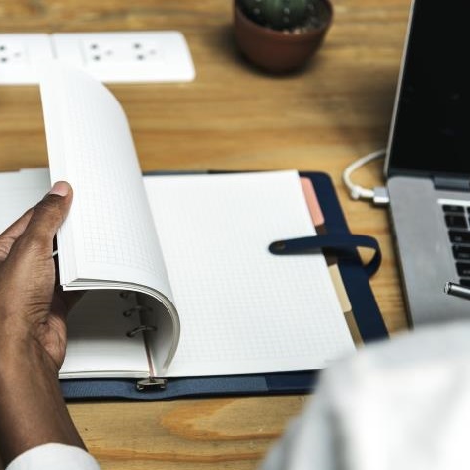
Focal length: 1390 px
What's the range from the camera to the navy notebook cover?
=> 36.6 in
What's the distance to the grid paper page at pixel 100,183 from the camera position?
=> 36.9 in
